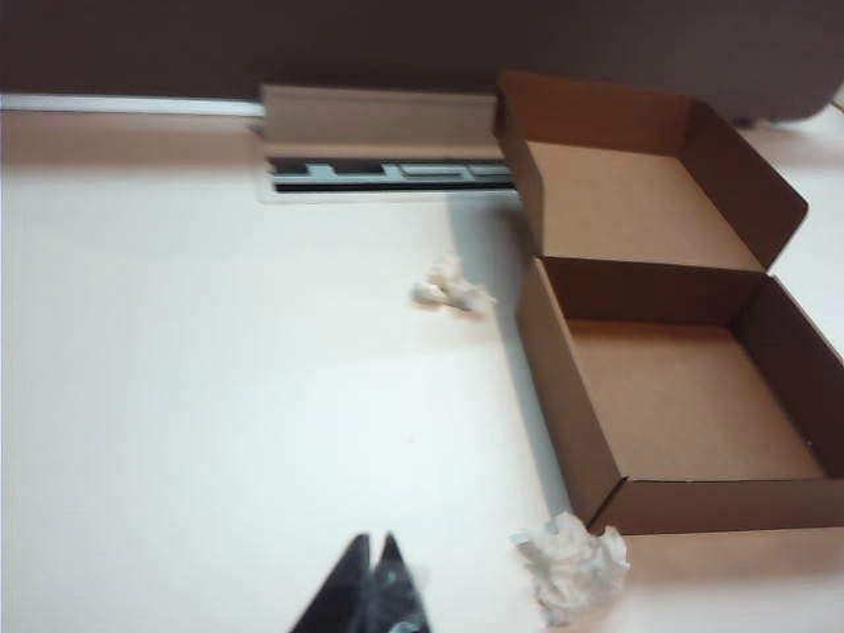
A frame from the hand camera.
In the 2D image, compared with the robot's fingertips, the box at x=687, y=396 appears higher.
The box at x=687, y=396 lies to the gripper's right.
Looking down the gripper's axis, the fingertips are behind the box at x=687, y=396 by 11.9 inches.
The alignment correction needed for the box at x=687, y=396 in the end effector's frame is 7.7 inches right and 7.5 inches down.
